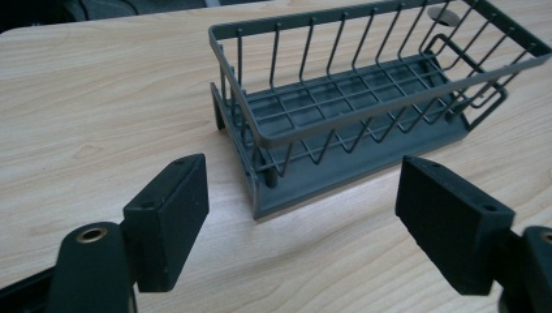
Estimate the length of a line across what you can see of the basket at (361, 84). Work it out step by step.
Real size ≈ 25.6 cm
Opposite edges: (218, 128), (507, 16)
Size in pixels = √((507 − 218)² + (128 − 16)²) = 310 px
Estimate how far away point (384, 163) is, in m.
0.246
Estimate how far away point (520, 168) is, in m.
0.278
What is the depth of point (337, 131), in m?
0.236
